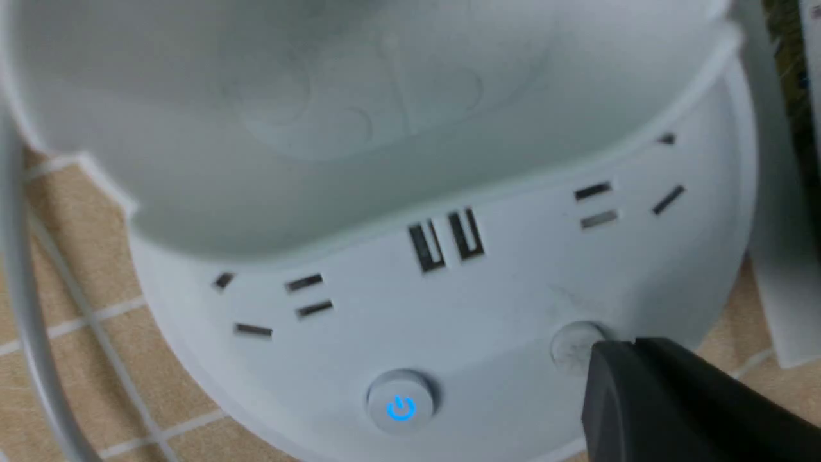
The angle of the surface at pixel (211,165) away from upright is 5°.
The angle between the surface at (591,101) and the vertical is 2°.
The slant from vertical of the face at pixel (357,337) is 87°.
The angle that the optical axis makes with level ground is 71°.
